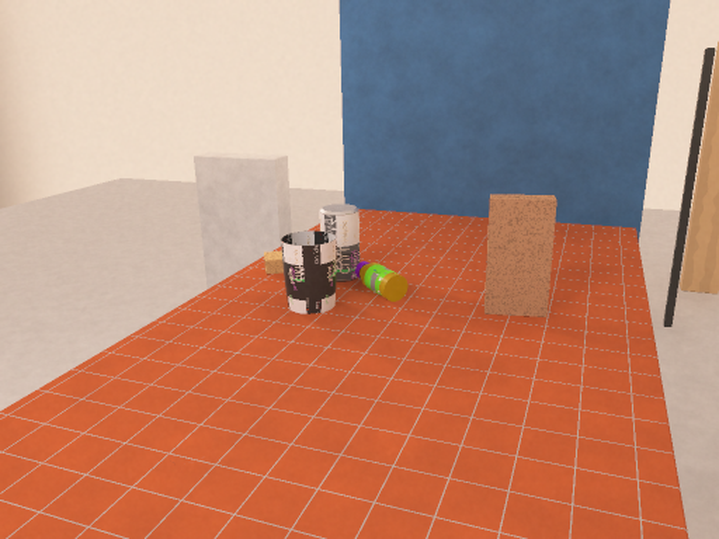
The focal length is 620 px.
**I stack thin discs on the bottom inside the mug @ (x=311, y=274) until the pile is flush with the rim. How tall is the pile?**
Around 98 mm

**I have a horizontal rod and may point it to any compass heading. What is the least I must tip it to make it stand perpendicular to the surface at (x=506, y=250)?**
Around 0 deg

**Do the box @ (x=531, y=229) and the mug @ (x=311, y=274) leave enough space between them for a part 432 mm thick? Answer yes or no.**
No

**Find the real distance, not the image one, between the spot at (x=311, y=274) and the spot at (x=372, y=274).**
Around 123 mm

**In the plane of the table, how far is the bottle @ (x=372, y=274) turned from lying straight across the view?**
Around 61 deg

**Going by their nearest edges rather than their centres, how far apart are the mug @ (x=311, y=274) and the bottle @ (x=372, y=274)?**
Around 59 mm

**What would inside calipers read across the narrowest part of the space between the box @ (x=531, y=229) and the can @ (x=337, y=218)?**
Around 233 mm

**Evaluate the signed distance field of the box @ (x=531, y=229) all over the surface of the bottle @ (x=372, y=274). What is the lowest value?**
Around 119 mm

